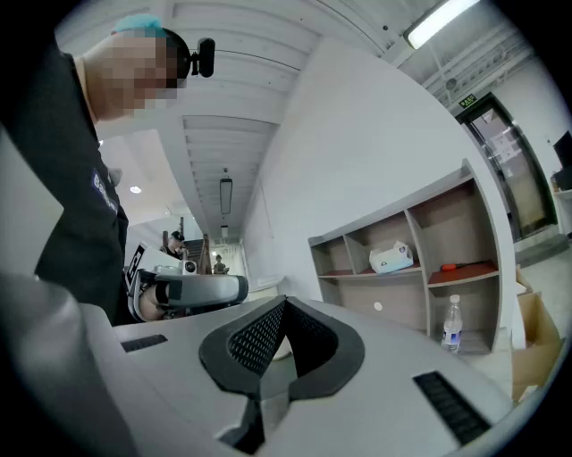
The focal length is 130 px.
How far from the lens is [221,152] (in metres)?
1.798

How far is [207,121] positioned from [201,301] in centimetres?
203.2

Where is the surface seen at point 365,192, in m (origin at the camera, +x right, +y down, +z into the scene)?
(0.419, -0.189, 0.639)

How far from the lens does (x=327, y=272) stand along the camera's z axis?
87.9 centimetres

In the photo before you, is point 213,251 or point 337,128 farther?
point 213,251

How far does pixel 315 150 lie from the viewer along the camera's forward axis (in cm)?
95.6

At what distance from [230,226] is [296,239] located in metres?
3.753

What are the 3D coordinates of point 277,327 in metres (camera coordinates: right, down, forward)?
(-0.007, 0.079, 0.093)

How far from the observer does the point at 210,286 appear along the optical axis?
103 mm

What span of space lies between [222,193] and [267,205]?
2.910ft

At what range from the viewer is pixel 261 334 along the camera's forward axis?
0.076 meters

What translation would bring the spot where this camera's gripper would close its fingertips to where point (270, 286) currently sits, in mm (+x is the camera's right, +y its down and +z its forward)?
(-141, 491, 1076)

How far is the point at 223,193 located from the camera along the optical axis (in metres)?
2.206

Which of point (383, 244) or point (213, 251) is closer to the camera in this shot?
point (383, 244)

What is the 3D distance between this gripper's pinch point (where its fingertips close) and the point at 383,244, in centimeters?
66.6

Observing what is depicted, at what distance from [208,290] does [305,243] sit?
1136 millimetres

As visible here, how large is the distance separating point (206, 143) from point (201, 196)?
55.84 inches

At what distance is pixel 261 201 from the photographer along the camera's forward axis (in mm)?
2298

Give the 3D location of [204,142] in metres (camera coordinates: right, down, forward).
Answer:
(-1.150, -1.206, 1.533)

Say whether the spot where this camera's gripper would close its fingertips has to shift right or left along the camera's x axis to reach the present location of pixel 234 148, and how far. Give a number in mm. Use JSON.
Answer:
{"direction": "left", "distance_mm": 782}

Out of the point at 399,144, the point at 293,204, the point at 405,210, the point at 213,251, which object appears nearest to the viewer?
the point at 405,210

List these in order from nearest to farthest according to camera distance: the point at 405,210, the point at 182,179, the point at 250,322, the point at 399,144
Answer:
the point at 250,322 → the point at 405,210 → the point at 399,144 → the point at 182,179

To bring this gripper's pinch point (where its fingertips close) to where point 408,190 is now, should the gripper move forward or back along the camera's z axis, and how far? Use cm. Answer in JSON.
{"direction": "forward", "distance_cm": 33.6}

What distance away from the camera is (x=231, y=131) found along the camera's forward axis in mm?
1528

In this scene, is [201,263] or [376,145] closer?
[376,145]

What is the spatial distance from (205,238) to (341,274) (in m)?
4.557

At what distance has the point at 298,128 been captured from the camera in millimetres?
1097
